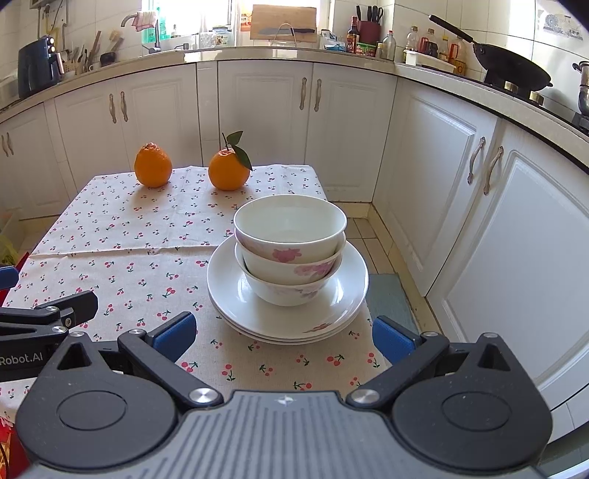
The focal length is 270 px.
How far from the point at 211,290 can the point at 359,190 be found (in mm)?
1191

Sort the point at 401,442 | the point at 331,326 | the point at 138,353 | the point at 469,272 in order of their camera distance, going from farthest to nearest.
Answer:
the point at 469,272 → the point at 331,326 → the point at 138,353 → the point at 401,442

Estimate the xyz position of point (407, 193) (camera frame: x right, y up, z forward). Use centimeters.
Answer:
(49.5, 23.8, 101.4)

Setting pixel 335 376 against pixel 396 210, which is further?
pixel 396 210

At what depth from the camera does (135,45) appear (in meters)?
1.054

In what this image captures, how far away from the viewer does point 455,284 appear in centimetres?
73.8

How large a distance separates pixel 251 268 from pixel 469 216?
27.55 inches

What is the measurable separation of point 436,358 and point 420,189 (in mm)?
988

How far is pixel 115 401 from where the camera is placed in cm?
4.5

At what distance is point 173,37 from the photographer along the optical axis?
43.60 inches

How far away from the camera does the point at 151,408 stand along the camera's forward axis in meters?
0.046

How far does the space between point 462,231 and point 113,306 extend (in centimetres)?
85.7

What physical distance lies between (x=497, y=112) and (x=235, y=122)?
38.01 inches

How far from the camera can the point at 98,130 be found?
0.956 m

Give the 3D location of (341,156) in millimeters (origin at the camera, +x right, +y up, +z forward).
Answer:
(258, 442, 1195)

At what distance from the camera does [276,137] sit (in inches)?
43.87

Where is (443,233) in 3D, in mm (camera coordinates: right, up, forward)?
(515, 62, 786)

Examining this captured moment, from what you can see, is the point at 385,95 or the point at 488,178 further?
the point at 385,95

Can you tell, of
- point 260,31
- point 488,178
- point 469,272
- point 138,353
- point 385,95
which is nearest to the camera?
point 138,353

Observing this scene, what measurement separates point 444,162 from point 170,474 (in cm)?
93.9

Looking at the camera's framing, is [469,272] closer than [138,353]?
No

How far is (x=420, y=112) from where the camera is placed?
82.9 cm

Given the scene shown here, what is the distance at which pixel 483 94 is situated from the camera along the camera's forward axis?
45.7 cm
